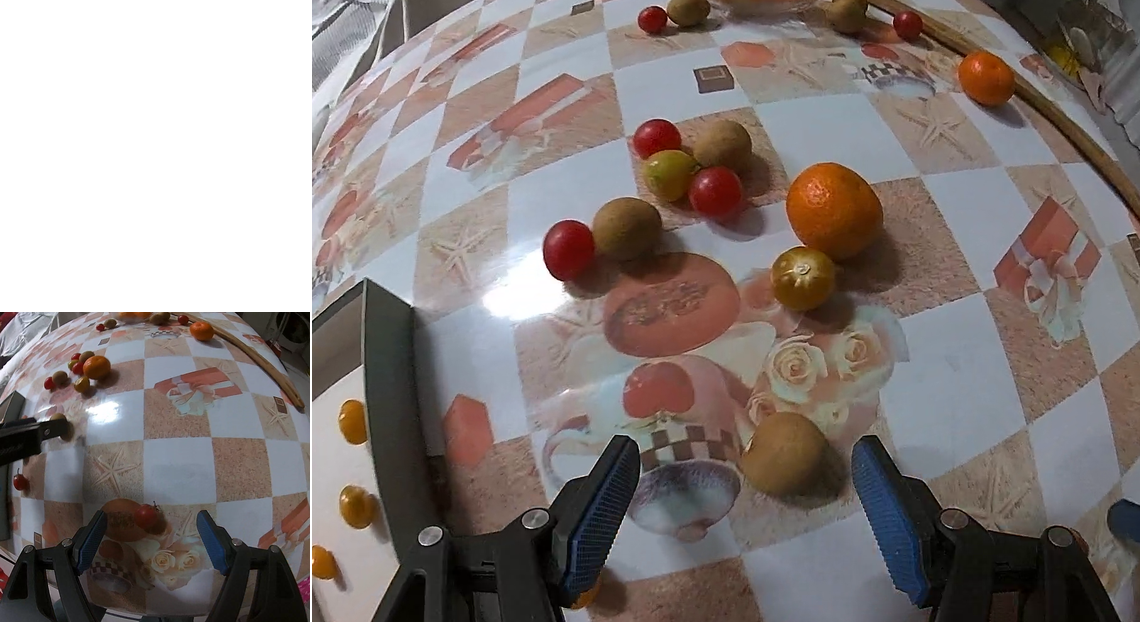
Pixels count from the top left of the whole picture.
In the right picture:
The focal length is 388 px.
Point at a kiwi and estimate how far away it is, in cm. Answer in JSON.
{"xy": [783, 452], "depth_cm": 11.2}
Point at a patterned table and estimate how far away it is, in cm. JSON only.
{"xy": [960, 351], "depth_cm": 14.4}
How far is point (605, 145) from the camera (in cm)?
16.7
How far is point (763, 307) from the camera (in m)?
0.15
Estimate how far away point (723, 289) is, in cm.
14.9
